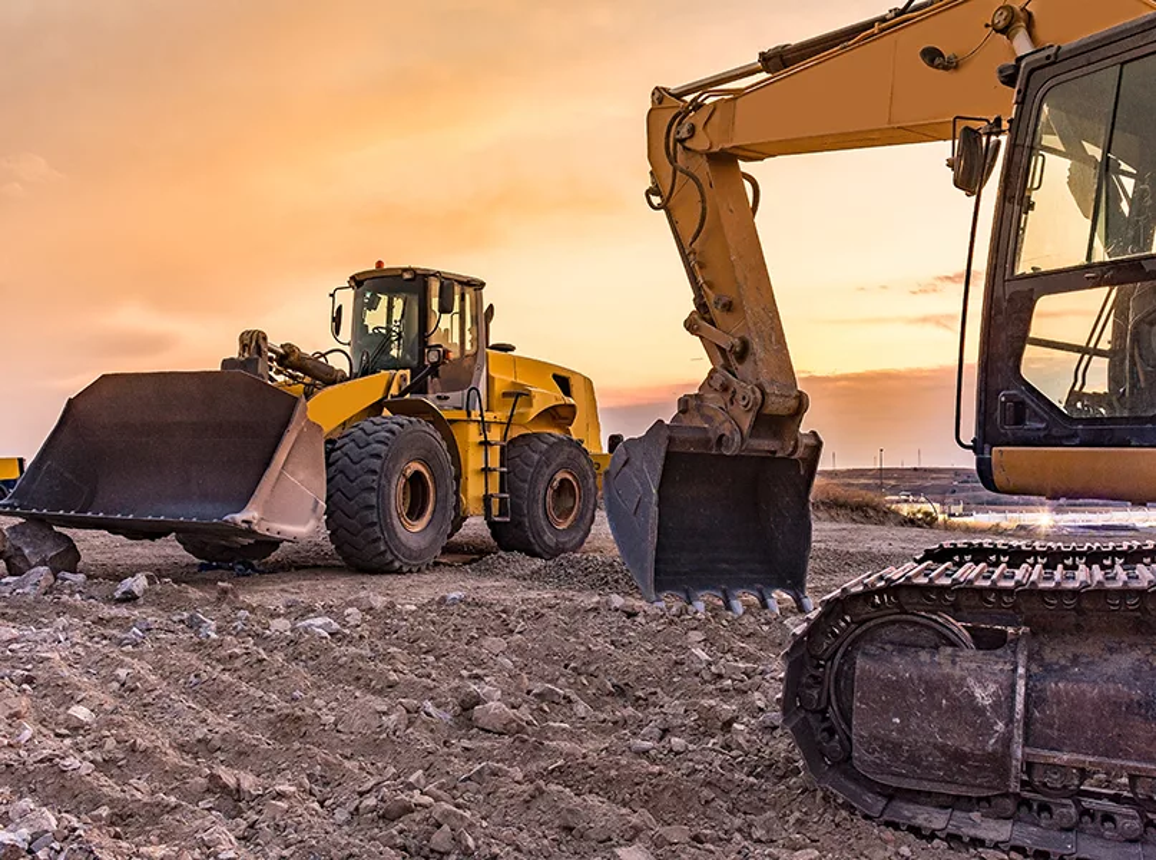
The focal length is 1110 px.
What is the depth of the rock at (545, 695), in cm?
476.2
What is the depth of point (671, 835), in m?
3.336
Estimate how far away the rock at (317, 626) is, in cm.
590.2
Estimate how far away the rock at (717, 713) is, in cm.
451.6
